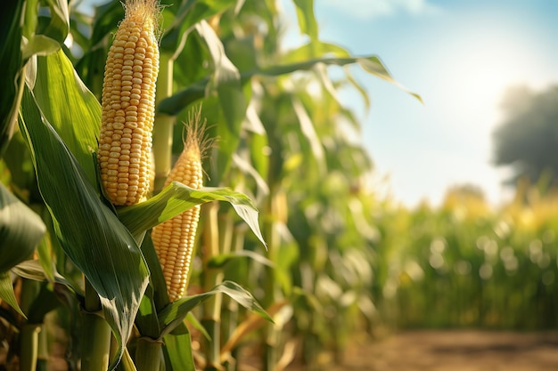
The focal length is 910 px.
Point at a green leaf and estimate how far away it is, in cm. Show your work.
Position in the image: (86, 225)
Opposite edges: (25, 92), (129, 332)
Size in pixels = √((129 − 25)² + (332 − 92)²) = 262 px
Actual size ≈ 23.6 cm
Depth = focal length × actual size ÷ size in pixels = 910 × 23.6 ÷ 262 = 82.0 cm
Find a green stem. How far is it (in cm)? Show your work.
Position in the image: (162, 124)
Opposite edges: (159, 191), (166, 52)
Size in pixels = √((166 − 159)² + (191 − 52)²) = 139 px
Actual size ≈ 15.9 cm
Depth = focal length × actual size ÷ size in pixels = 910 × 15.9 ÷ 139 = 104.1 cm
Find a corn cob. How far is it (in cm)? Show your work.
Position in the image: (184, 223)
Opposite edges: (171, 302), (198, 111)
Size in pixels = √((198 − 171)² + (302 − 111)²) = 193 px
Actual size ≈ 19.9 cm
Depth = focal length × actual size ÷ size in pixels = 910 × 19.9 ÷ 193 = 93.8 cm
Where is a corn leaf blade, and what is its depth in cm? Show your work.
Position in the image: (184, 203)
Opposite edges: (118, 210), (253, 205)
Size in pixels = √((253 − 118)² + (210 − 205)²) = 135 px
Actual size ≈ 12.9 cm
Depth = focal length × actual size ÷ size in pixels = 910 × 12.9 ÷ 135 = 87.0 cm
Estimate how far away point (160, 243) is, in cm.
94.2
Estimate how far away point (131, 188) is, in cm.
84.9
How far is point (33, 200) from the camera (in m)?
1.093
